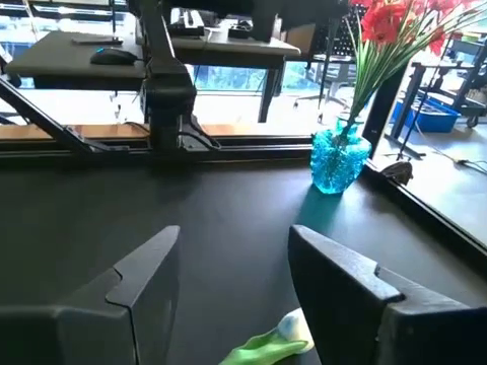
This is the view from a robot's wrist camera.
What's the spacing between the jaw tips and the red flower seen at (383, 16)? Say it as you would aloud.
thirty-nine centimetres
